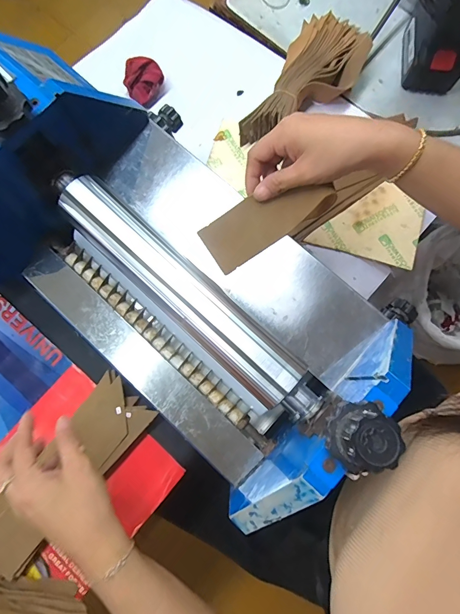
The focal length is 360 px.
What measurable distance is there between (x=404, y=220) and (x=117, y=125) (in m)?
0.391

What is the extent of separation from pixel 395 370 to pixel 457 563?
0.111 m

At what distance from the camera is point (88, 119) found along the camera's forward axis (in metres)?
0.326

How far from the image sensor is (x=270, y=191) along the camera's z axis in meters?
0.351

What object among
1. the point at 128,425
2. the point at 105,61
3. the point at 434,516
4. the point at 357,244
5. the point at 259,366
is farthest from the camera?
the point at 105,61

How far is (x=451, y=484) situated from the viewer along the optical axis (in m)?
0.224

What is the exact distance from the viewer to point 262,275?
13.99 inches

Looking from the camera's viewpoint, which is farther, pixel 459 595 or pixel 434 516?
pixel 434 516

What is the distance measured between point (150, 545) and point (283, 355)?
20.19 inches

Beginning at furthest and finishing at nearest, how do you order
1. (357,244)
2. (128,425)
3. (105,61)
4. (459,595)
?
1. (105,61)
2. (357,244)
3. (128,425)
4. (459,595)

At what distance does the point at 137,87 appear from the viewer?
0.532 metres

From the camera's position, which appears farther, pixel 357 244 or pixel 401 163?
pixel 357 244

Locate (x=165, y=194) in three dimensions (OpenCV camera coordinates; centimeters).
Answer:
(-6.7, -11.7, 37.4)

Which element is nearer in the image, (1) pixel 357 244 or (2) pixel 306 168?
(2) pixel 306 168

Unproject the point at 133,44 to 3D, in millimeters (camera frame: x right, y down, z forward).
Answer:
(-150, -407, 559)

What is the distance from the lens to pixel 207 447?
1.193ft

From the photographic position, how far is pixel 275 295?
13.84 inches

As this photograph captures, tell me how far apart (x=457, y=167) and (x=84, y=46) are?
1782 mm

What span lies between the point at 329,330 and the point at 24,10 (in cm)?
194.4

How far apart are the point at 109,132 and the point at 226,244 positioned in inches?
6.33

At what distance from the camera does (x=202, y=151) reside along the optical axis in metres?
0.530

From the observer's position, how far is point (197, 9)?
588mm

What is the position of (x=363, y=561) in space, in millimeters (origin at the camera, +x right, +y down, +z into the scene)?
(87, 165, 234)
